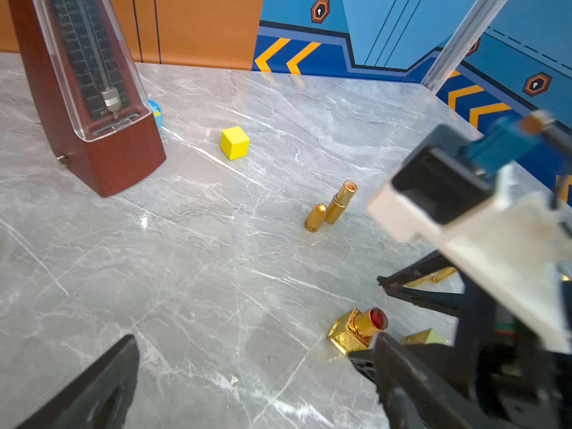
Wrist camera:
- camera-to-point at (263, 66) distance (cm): 56.6
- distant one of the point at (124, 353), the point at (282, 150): point at (282, 150)
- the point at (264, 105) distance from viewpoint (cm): 44.9
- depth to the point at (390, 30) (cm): 63.8
